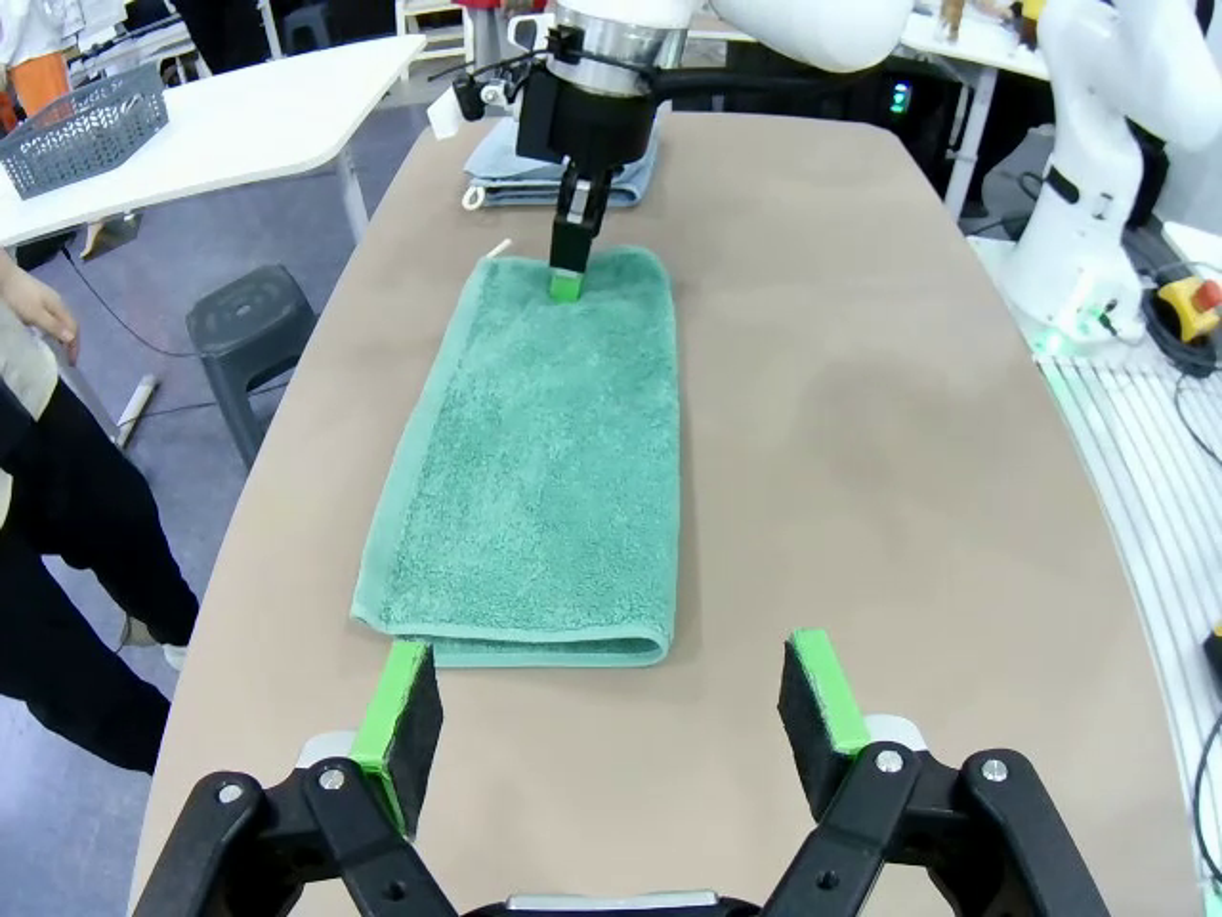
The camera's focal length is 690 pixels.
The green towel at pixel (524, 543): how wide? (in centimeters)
18.2 centimeters

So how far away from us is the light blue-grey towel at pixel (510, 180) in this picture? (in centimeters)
63.8 centimeters

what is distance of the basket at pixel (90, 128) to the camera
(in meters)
0.866 meters

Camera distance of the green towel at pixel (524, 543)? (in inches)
15.7 inches

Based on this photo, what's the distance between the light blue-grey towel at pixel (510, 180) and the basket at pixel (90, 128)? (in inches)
35.7 inches

